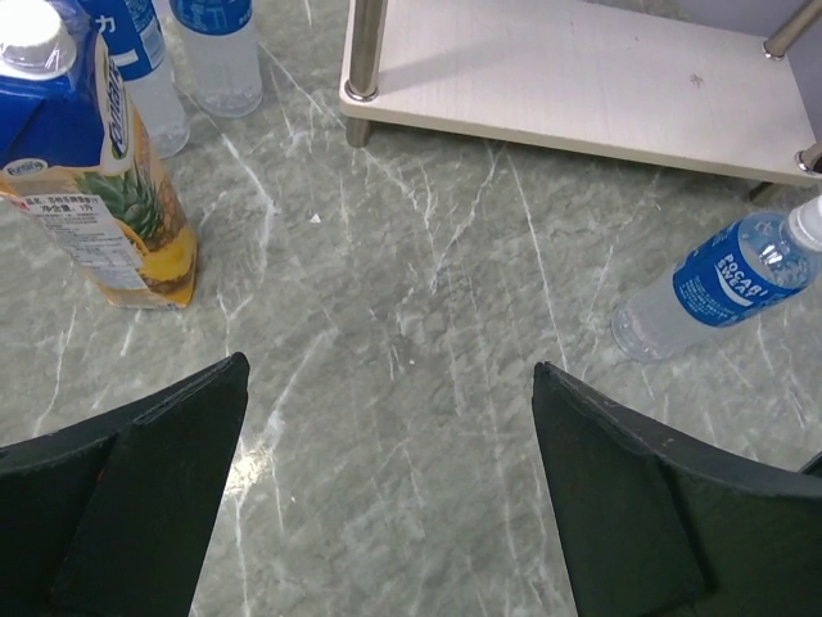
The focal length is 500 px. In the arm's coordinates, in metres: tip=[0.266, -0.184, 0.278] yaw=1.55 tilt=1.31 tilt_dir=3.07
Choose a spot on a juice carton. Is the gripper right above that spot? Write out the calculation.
Juice carton: pixel (81, 167)
Spot straight below the gripper: (339, 472)
Error right in the picture ≈ -0.148 m
Error up in the picture ≈ 0.119 m
Picture right, in the arm's axes = (cos(yaw), sin(yaw)) = (cos(1.55), sin(1.55)) = (0.021, 1.000)
Picture up, in the arm's axes = (-sin(yaw), cos(yaw)) = (-1.000, 0.021)
Move = error right × picture right + error up × picture up = -0.148 × (0.021, 1.000) + 0.119 × (-1.000, 0.021) = (-0.122, -0.146) m
Target = tip + move = (0.266, -0.184) + (-0.122, -0.146) = (0.144, -0.330) m
Distance to move = √((-0.122)² + (-0.146)²) = 0.190 m
Lined up (within 0.02 m)? 0.190 ≥ 0.02, so no
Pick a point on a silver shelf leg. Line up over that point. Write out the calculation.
Silver shelf leg: pixel (373, 25)
Spot straight below the gripper: (339, 472)
Error right in the picture ≈ -0.005 m, ignoring height (the point only appears right of the landing spot because of the viewpoint)
Error up in the picture ≈ 0.309 m
Picture right, in the arm's axes = (cos(yaw), sin(yaw)) = (cos(1.55), sin(1.55)) = (0.021, 1.000)
Picture up, in the arm's axes = (-sin(yaw), cos(yaw)) = (-1.000, 0.021)
Move = error right × picture right + error up × picture up = -0.005 × (0.021, 1.000) + 0.309 × (-1.000, 0.021) = (-0.309, 0.001) m
Target = tip + move = (0.266, -0.184) + (-0.309, 0.001) = (-0.043, -0.183) m
Distance to move = √((-0.309)² + 0.001²) = 0.309 m
Lined up before moving (within 0.02 m)? 0.309 ≥ 0.02, so no
